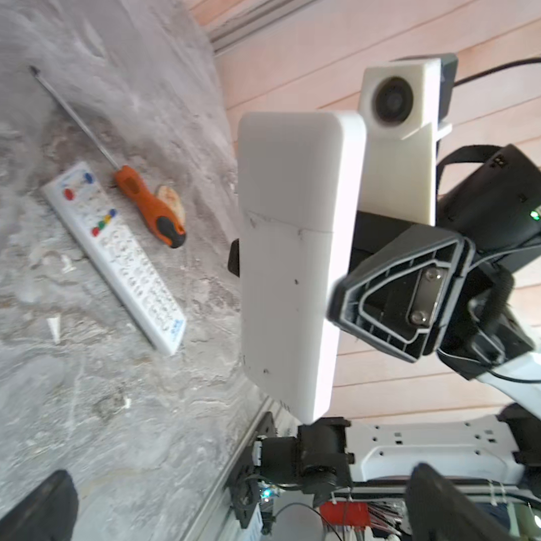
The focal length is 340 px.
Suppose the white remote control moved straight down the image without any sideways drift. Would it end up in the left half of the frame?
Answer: Yes.
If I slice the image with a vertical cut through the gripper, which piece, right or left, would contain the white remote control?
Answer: Left.
